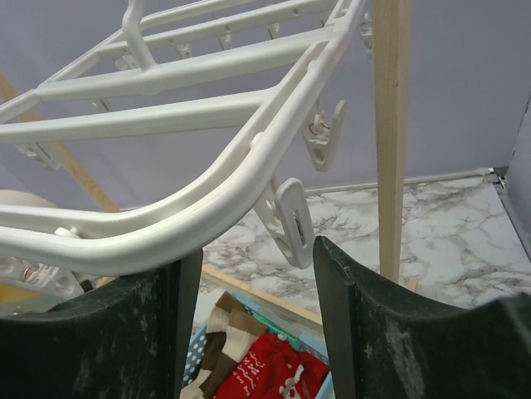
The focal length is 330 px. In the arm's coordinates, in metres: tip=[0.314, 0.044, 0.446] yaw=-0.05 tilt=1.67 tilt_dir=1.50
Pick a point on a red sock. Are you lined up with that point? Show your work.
Red sock: pixel (241, 386)
Spot straight below the gripper: (255, 244)
Gap right in the image: about -0.135 m
Gap up in the image: about 0.056 m (measured in the arm's xy plane; from this camera angle, the point appears below the landing spot)
Image right, in the arm's axes = (cos(yaw), sin(yaw)) = (cos(-0.05), sin(-0.05)) = (0.999, -0.050)
Image up, in the arm's axes = (-sin(yaw), cos(yaw)) = (0.050, 0.999)
Move = gap right * image right + gap up * image up = -0.135 * (0.999, -0.050) + 0.056 * (0.050, 0.999) = (-0.132, 0.063) m
New position = tip + move = (0.314, 0.044) + (-0.132, 0.063) = (0.182, 0.107) m
Distance to move = sqrt((-0.132)^2 + 0.063^2) = 0.146 m
Lined up (within 0.02 m)? 0.146 >= 0.02, so no
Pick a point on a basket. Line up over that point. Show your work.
Basket: pixel (310, 345)
Spot straight below the gripper: (255, 244)
Gap right in the image: about -0.027 m (measured in the arm's xy plane; from this camera angle, the point appears right of the landing spot)
Gap up in the image: about 0.094 m (measured in the arm's xy plane; from this camera angle, the point appears below the landing spot)
Image right, in the arm's axes = (cos(yaw), sin(yaw)) = (cos(-0.05), sin(-0.05)) = (0.999, -0.050)
Image up, in the arm's axes = (-sin(yaw), cos(yaw)) = (0.050, 0.999)
Move = gap right * image right + gap up * image up = -0.027 * (0.999, -0.050) + 0.094 * (0.050, 0.999) = (-0.022, 0.095) m
New position = tip + move = (0.314, 0.044) + (-0.022, 0.095) = (0.292, 0.139) m
Distance to move = sqrt((-0.022)^2 + 0.095^2) = 0.098 m
Lined up before moving (within 0.02 m)? 0.098 >= 0.02, so no
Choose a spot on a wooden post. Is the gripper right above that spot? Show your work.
Wooden post: pixel (392, 16)
Spot straight below the gripper: (255, 244)
Gap right in the image: about 0.078 m
Gap up in the image: about 0.062 m
Image right, in the arm's axes = (cos(yaw), sin(yaw)) = (cos(-0.05), sin(-0.05)) = (0.999, -0.050)
Image up, in the arm's axes = (-sin(yaw), cos(yaw)) = (0.050, 0.999)
Move = gap right * image right + gap up * image up = 0.078 * (0.999, -0.050) + 0.062 * (0.050, 0.999) = (0.081, 0.058) m
New position = tip + move = (0.314, 0.044) + (0.081, 0.058) = (0.395, 0.102) m
Distance to move = sqrt(0.081^2 + 0.058^2) = 0.100 m
Lined up (within 0.02 m)? 0.100 >= 0.02, so no
